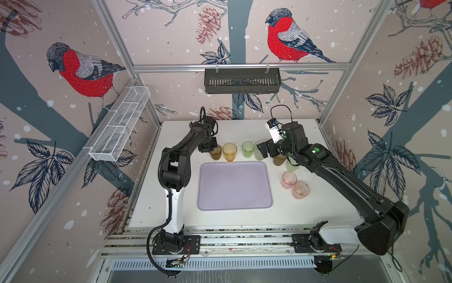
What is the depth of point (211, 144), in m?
0.895
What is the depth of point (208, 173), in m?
0.978
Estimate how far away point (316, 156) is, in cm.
51.3
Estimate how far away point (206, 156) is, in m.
1.051
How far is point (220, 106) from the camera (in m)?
1.176
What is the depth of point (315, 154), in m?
0.519
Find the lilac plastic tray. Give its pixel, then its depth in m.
(237, 185), 0.911 m
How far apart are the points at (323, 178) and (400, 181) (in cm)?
42.9
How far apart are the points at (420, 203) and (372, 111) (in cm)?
39.7
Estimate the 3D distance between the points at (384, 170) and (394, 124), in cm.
20.0
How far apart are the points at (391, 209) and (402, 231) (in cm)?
8.3
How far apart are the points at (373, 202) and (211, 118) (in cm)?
66.0
